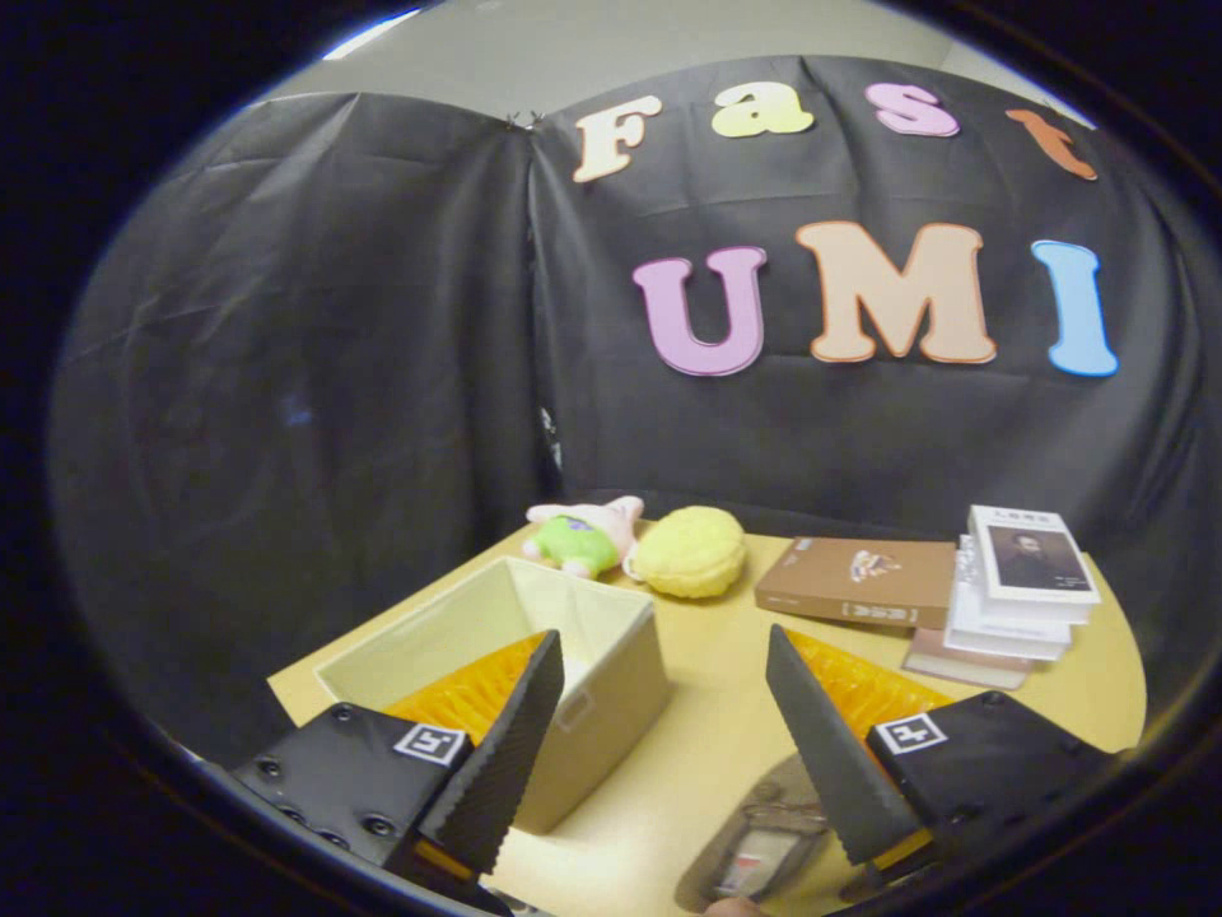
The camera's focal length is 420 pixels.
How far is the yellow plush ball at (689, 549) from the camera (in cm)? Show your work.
Real size ≈ 15.1 cm
Endpoints: (642, 534), (741, 567)
Size in pixels = √((741 - 642)² + (567 - 534)²) = 104 px
Distance from the camera = focal length · real size / size in pixels = 420 · 15.1 / 104 = 61.0 cm
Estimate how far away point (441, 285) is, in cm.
75.7
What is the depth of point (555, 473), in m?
1.099
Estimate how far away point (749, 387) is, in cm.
82.4
